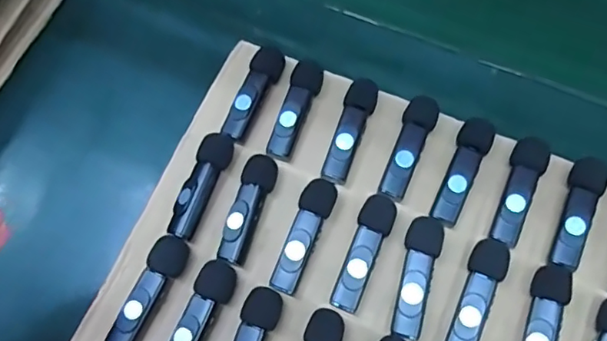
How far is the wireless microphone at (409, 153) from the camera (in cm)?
31.9
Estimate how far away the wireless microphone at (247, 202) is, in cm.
31.1
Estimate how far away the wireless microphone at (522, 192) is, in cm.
30.7
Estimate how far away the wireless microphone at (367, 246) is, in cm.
30.0
